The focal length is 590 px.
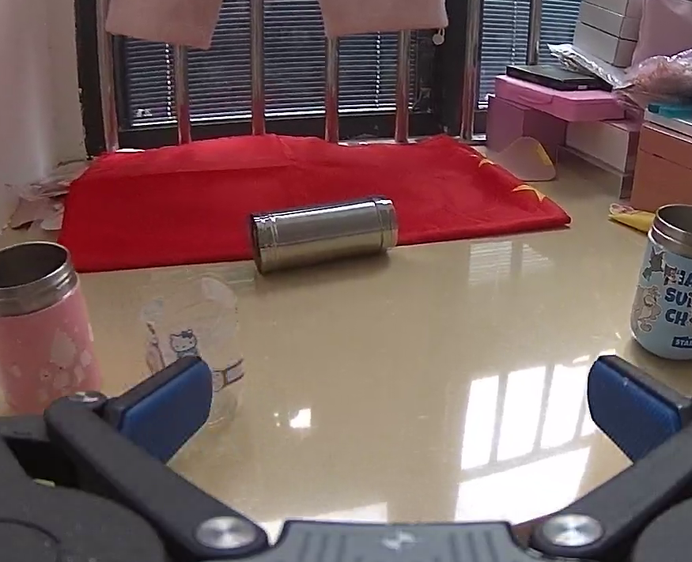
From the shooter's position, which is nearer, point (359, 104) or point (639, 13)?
point (639, 13)

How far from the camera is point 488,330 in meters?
0.506

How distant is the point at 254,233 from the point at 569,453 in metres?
0.369

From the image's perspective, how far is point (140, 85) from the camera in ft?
3.302

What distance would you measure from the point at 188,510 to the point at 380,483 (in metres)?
0.302

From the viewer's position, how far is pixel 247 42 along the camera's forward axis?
951 mm

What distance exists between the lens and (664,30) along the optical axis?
31.22 inches

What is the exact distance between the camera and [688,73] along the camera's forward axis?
2.104ft

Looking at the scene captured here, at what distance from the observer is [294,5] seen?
3.057 ft

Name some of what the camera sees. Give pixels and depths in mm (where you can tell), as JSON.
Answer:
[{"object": "steel cylinder", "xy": [323, 233], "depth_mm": 591}, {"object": "pink tumbler", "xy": [31, 327], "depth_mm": 342}, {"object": "light blue cartoon cup", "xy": [687, 290], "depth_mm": 402}, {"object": "clear glass", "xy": [194, 320]}, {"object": "beige table", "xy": [404, 367], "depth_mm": 459}, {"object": "red cloth", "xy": [293, 194]}]

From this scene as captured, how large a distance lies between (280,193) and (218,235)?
0.114 meters

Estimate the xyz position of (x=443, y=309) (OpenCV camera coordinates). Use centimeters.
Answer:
(8.8, 2.7, 53.8)

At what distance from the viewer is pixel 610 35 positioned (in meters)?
0.892

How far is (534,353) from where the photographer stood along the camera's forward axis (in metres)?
0.468

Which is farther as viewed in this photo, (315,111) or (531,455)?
(315,111)

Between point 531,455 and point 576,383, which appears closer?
point 531,455

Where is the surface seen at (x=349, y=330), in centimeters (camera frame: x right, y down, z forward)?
(0.3, 4.3, 50.8)

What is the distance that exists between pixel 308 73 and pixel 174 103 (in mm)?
245
